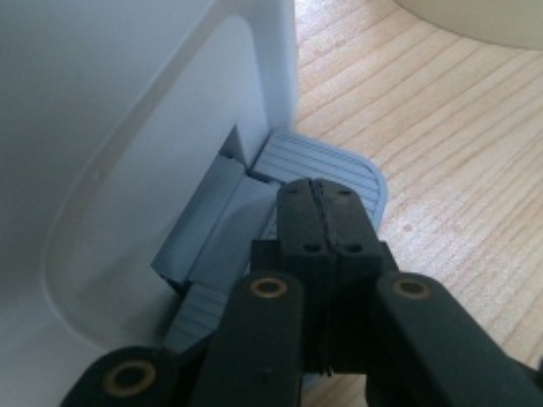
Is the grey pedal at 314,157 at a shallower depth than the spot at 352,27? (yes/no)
yes

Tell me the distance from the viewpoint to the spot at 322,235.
about 8.3 centimetres

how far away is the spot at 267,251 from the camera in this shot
about 8.7 centimetres

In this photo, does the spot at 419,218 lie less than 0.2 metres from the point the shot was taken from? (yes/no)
yes

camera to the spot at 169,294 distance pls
about 10.1 centimetres

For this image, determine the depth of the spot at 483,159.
about 13.6 centimetres

